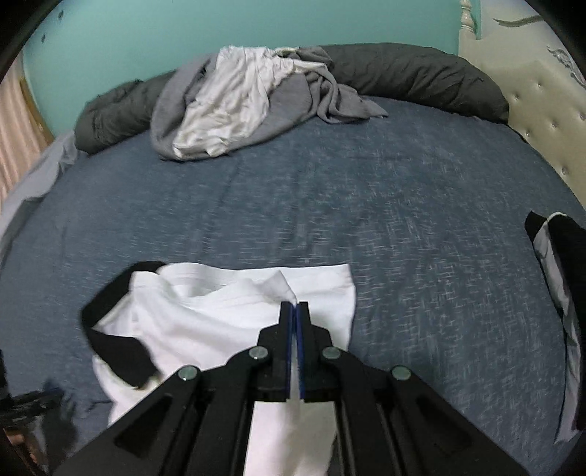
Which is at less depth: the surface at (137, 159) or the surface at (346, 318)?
the surface at (346, 318)

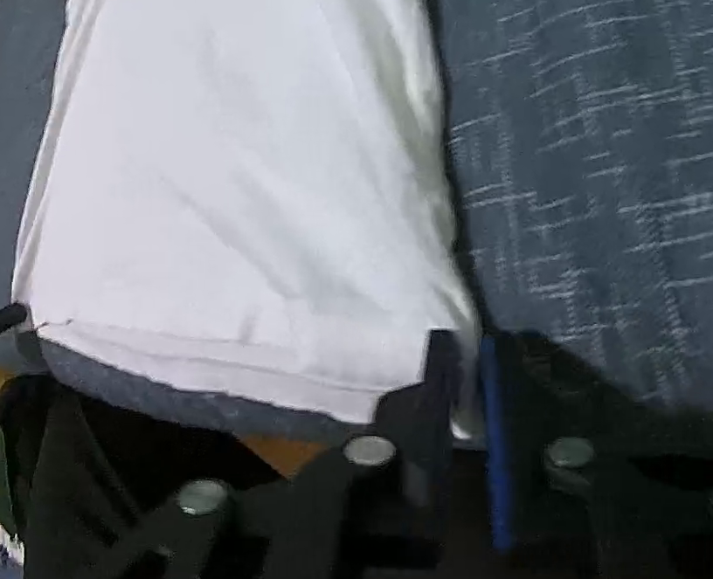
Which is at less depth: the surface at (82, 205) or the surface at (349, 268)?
the surface at (349, 268)

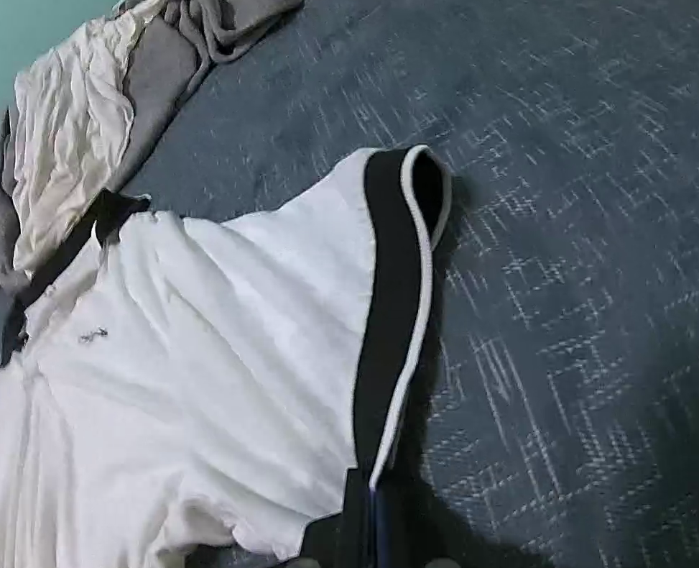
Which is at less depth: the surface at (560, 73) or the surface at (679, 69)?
the surface at (679, 69)

